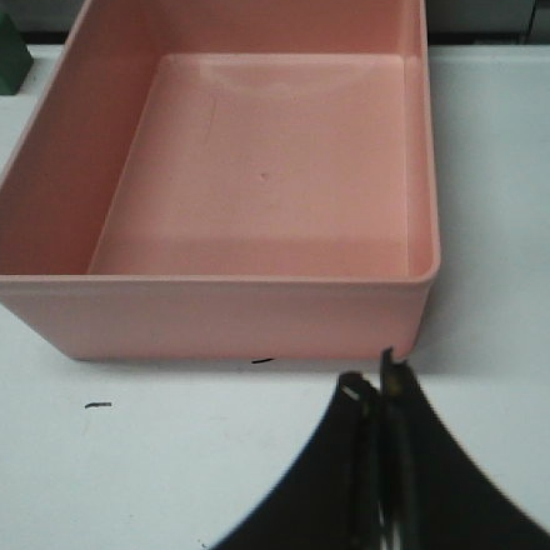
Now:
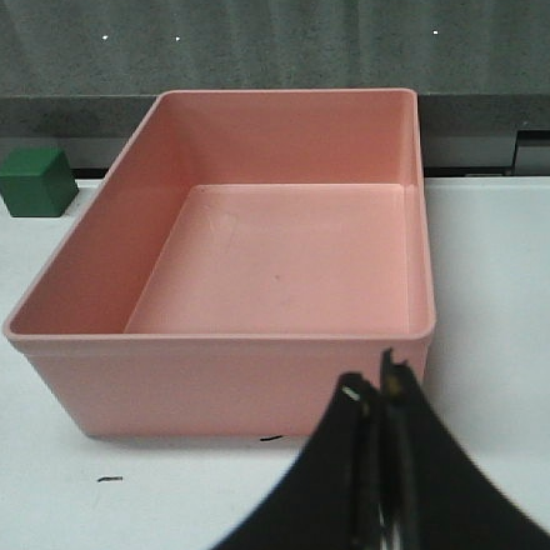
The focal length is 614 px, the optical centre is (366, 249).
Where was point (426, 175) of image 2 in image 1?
[431, 45]
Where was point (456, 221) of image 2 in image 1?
[462, 104]
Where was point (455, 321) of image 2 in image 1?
[458, 227]
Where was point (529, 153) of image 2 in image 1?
[548, 17]
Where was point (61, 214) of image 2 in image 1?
[16, 91]
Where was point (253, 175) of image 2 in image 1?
[231, 44]
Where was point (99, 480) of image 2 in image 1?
[87, 406]
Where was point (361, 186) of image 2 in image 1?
[356, 58]
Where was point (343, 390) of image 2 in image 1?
on the gripper
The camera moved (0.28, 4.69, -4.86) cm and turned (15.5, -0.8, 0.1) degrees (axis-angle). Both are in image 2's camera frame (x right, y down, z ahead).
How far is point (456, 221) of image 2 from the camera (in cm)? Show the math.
Same point in image 1: (462, 104)
Lens distortion: small
Corrected for the turn = (462, 104) rotated by (-15.5, 0.8, -0.1) degrees = (468, 272)
Disparity in y = 272 - 221 = 51 px
Pixels from centre = 272 - 249 = 23 px
Depth = (focal length * move down - pixels from centre * move ahead) / disparity = (614 * 4.69 - 23 * (-4.86)) / 51 = (2879.66 - (-111.78)) / 51 = 2991.44 / 51 = 58.7 cm
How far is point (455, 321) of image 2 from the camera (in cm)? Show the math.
Same point in image 1: (458, 227)
Lens distortion: small
Corrected for the turn = (458, 227) rotated by (-15.5, 0.8, -0.1) degrees = (470, 396)
Disparity in y = 396 - 321 = 75 px
Pixels from centre = 396 - 249 = 147 px
Depth = (focal length * move down - pixels from centre * move ahead) / disparity = (614 * 4.69 - 147 * (-4.86)) / 75 = (2879.66 - (-714.42)) / 75 = 3594.08 / 75 = 47.9 cm
